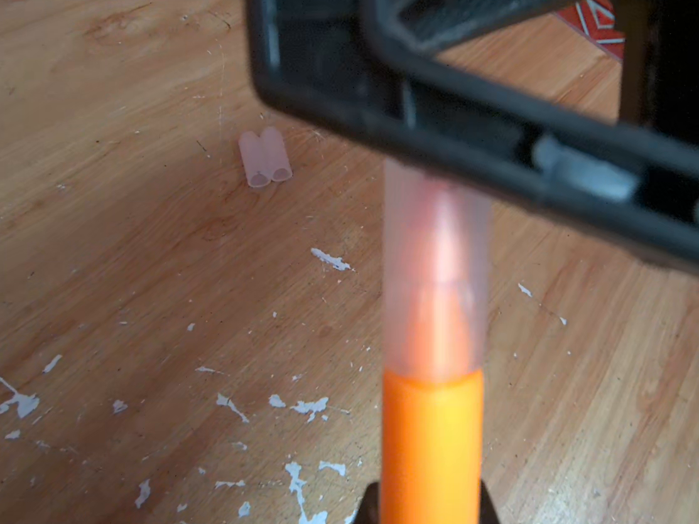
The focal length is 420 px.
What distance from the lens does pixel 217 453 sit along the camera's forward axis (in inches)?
9.48

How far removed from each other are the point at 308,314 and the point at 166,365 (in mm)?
82

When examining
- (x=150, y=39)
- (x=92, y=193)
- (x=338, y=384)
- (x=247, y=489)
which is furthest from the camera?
(x=150, y=39)

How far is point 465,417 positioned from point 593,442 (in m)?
0.249

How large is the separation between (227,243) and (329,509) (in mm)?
165

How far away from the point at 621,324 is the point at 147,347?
0.313m

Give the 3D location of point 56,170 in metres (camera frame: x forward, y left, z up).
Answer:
(0.313, 0.188, 0.056)

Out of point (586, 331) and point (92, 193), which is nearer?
point (586, 331)

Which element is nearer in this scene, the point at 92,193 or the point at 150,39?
the point at 92,193

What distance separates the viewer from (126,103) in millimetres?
341

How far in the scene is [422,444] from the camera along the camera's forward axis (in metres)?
0.059

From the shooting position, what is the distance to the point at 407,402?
2.34 inches

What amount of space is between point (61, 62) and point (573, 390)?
0.431 metres

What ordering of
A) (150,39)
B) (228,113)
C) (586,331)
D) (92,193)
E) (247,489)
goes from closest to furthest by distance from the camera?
(247,489) → (586,331) → (92,193) → (228,113) → (150,39)

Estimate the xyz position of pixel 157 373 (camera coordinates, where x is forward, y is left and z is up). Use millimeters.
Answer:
(258, 105, -59)

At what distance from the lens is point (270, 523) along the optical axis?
0.227 m

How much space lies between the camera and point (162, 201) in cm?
30.7

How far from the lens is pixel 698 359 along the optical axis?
0.894ft

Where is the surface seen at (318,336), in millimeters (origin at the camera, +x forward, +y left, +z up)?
(271, 17, -43)

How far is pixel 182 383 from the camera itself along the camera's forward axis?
0.840 ft

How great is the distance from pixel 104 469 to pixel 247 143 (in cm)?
20.2

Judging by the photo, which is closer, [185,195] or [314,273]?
[314,273]

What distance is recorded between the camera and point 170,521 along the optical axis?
0.227 metres
